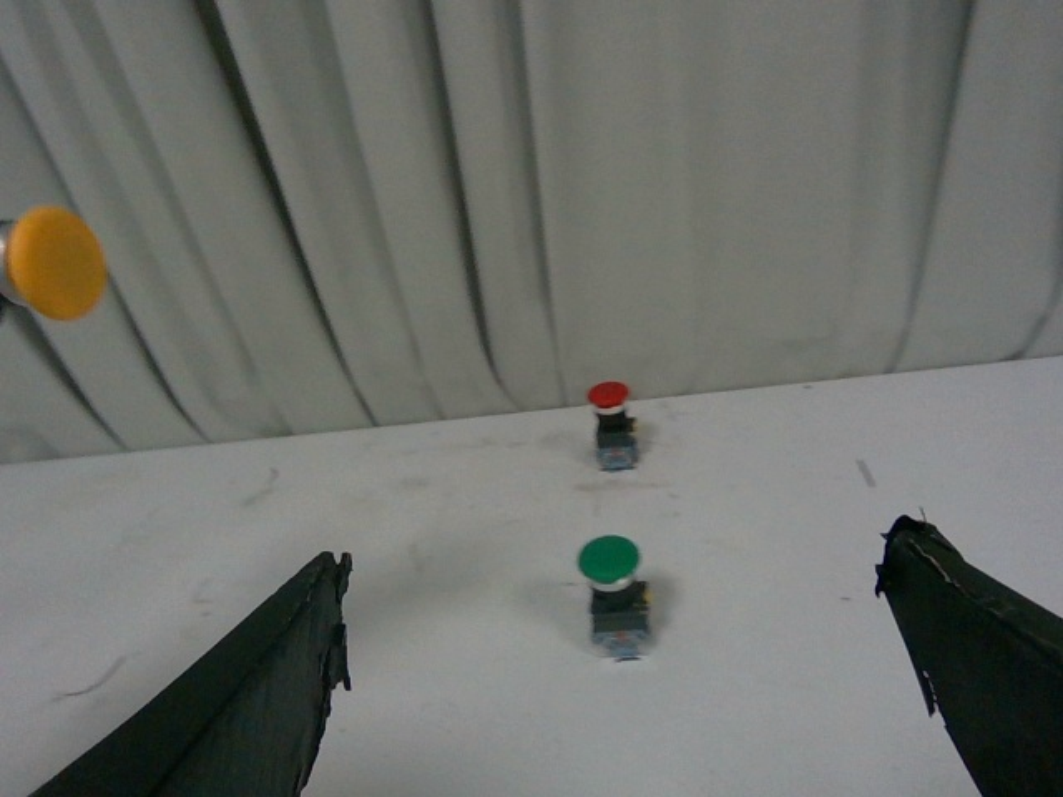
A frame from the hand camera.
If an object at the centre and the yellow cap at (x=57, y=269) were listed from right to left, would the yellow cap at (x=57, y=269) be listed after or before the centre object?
After.
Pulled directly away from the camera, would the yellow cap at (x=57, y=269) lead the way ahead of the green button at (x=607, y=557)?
No.
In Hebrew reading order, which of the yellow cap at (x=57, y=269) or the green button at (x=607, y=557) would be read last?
The yellow cap.
